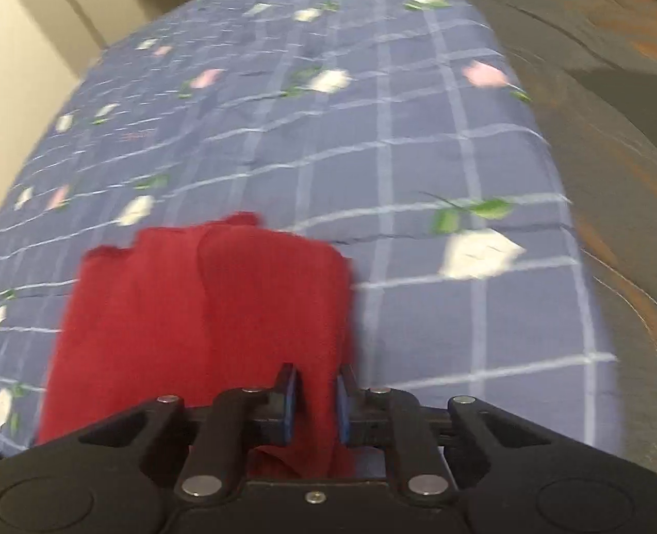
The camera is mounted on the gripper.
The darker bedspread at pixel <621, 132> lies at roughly 298 millimetres from the camera.
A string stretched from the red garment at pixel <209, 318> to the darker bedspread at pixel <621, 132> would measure 418 millimetres.
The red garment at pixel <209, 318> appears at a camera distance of 214 millimetres.
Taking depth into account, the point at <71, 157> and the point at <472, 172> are 638 millimetres apart.
